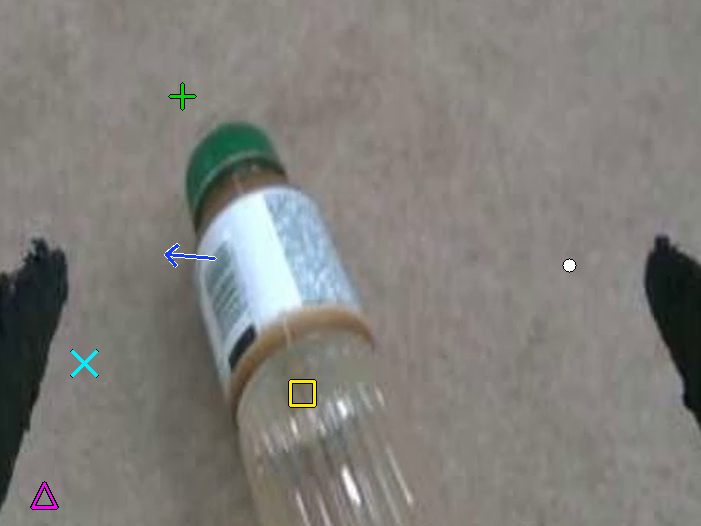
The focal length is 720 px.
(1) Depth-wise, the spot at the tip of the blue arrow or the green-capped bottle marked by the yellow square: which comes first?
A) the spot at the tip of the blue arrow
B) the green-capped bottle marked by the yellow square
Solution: B) the green-capped bottle marked by the yellow square
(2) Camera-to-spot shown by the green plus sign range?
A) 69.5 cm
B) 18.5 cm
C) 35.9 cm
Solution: C) 35.9 cm
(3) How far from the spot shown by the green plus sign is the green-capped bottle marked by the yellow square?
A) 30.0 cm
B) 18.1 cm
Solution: B) 18.1 cm
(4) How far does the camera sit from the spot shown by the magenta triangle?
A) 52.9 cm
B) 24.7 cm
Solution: B) 24.7 cm
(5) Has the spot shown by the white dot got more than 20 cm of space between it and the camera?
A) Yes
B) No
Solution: A) Yes
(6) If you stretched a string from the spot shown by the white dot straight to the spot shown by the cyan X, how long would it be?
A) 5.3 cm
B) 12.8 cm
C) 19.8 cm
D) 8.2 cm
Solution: C) 19.8 cm
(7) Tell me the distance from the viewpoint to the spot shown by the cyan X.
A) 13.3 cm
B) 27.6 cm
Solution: B) 27.6 cm
